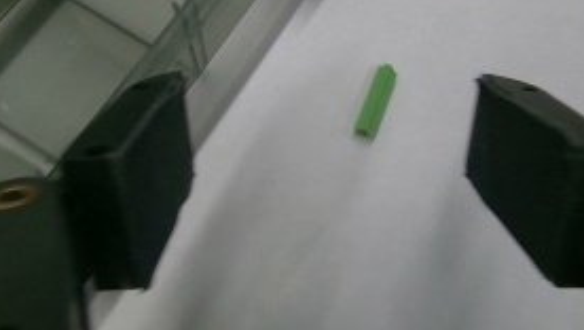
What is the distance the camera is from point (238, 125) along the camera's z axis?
5.69 inches

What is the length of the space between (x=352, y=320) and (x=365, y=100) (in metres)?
0.067

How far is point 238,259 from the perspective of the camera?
0.443 ft

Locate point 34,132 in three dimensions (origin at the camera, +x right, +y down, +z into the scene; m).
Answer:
(-0.078, -0.010, 0.140)

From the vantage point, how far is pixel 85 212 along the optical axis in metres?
0.075

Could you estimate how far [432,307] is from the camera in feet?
0.444

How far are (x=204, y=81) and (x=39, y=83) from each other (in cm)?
5.1

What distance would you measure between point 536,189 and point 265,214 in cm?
7.7

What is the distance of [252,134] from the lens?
5.68 inches

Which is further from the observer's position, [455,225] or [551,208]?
[455,225]

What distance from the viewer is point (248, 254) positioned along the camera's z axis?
0.445 feet

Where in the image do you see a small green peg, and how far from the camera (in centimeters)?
(377, 102), 14.5 centimeters

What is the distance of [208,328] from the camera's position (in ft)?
0.427

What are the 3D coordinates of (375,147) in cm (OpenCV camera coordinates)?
(2.7, -0.6, 14.6)

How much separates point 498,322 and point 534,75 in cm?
8.4

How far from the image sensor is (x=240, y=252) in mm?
135

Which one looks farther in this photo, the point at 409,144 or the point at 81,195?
the point at 409,144
